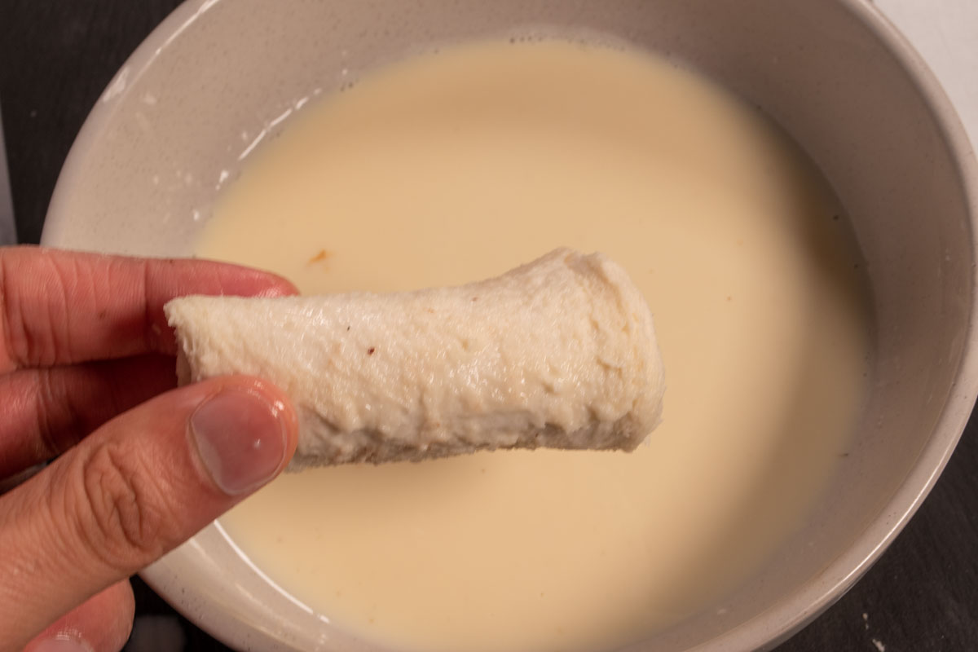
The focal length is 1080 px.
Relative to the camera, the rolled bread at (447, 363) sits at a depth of 7.0 inches.
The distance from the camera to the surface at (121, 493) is 6.3 inches.
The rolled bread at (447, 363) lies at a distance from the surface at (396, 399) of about 0.4 inches.
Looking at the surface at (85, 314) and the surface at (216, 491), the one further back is the surface at (85, 314).
